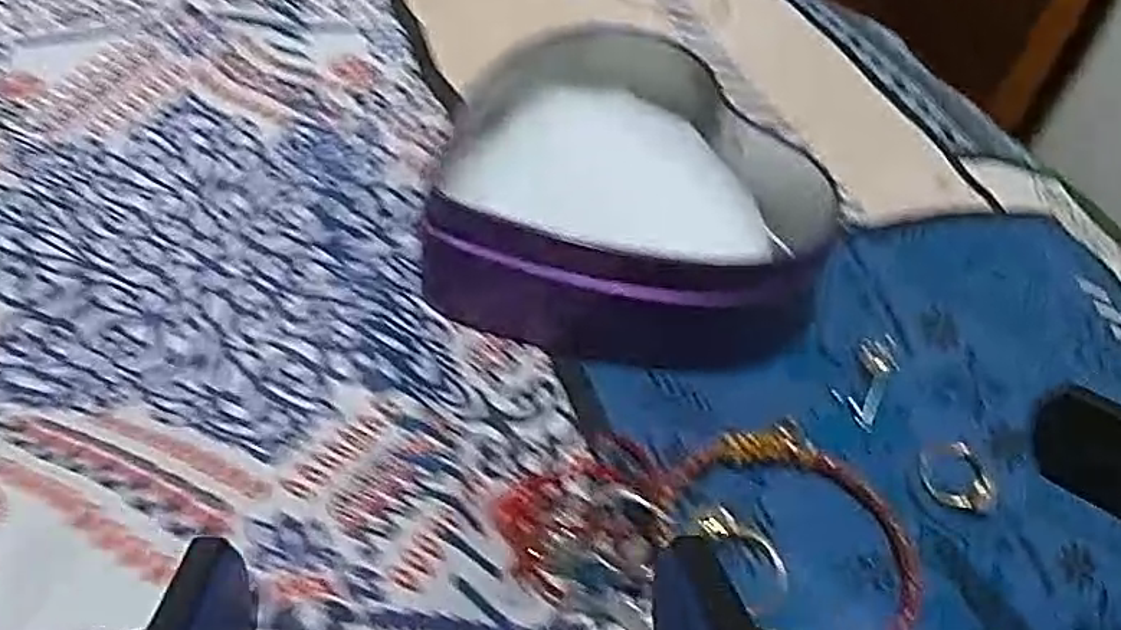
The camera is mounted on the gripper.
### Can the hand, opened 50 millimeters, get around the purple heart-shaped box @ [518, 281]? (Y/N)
N

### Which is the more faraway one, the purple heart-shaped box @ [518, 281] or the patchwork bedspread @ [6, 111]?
The patchwork bedspread

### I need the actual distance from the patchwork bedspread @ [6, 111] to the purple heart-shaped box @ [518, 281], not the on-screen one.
157 millimeters

